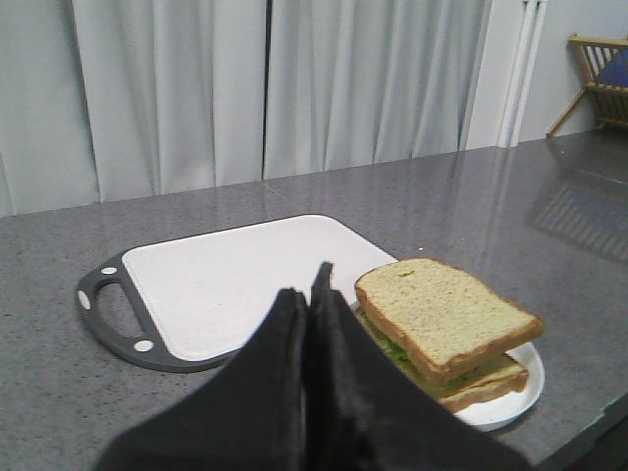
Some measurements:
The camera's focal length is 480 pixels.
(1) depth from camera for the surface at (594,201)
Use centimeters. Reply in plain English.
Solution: Along the camera's viewing axis, the surface at (594,201) is 87.7 cm out.
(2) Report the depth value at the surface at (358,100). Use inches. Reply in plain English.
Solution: In camera coordinates, the surface at (358,100) has a depth of 37.3 in.
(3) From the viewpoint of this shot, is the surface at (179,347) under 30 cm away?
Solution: no
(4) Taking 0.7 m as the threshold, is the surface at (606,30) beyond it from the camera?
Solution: yes
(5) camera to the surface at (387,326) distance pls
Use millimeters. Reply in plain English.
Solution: The distance between the lens and the surface at (387,326) is 409 mm.
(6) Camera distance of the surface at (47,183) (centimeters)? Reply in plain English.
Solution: The surface at (47,183) has a depth from the camera of 68.9 cm.
